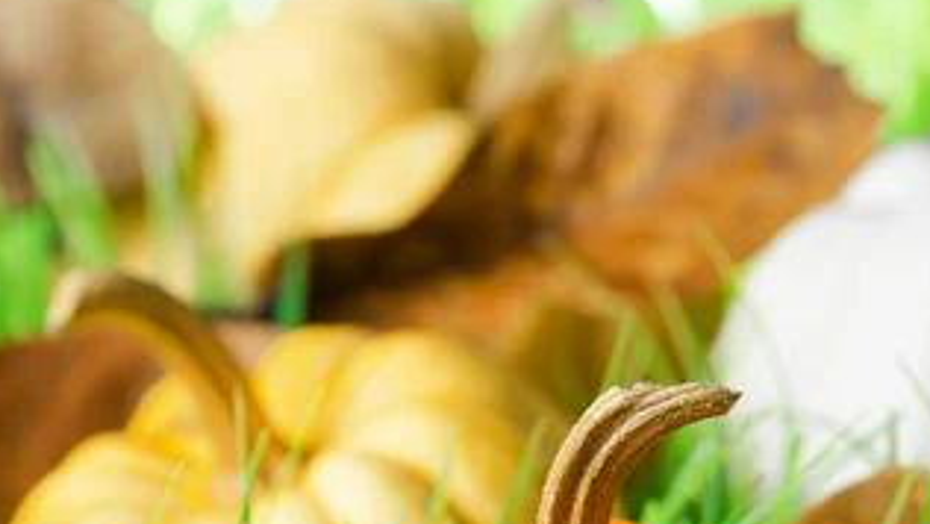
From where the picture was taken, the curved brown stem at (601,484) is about 284 millimeters away.
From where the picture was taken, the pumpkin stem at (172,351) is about 363 millimeters away.
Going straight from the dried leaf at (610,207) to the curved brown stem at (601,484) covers 179 millimeters.
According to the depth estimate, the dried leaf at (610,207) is 457 millimeters from the camera.
